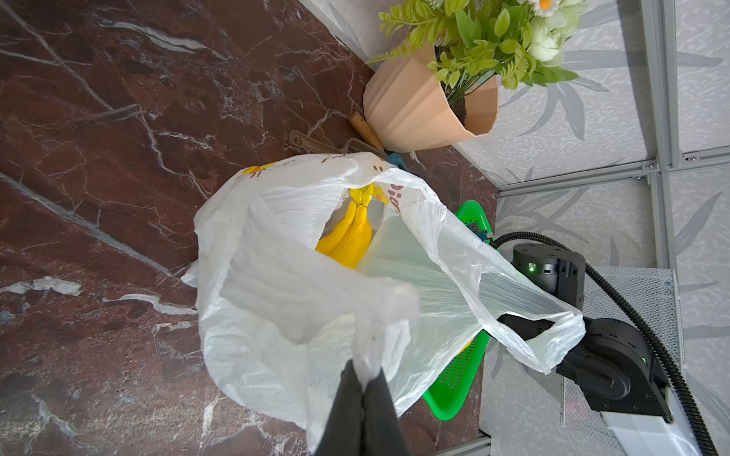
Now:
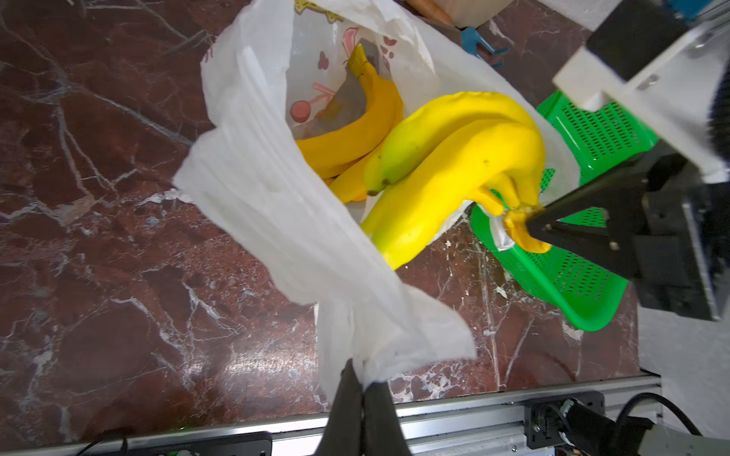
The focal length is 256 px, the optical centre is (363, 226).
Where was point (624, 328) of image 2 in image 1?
[472, 400]
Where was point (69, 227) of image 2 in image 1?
out of view
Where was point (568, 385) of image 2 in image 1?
out of view
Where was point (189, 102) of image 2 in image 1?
[98, 178]
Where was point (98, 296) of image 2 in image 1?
out of view
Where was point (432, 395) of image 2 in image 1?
out of view
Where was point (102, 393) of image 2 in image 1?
out of view
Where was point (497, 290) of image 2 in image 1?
hidden
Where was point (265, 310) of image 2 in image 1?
[144, 419]
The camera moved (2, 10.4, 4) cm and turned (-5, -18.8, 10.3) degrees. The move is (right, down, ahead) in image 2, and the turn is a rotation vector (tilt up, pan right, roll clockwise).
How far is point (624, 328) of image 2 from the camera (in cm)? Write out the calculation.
Same point in image 1: (472, 400)
Lens distortion: small, but non-square pixels can throw off triangulation
Estimated depth ≈ 54.8 cm
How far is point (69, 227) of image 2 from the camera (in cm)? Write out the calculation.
Same point in image 1: out of view, so can't triangulate
Estimated depth ≈ 25.6 cm
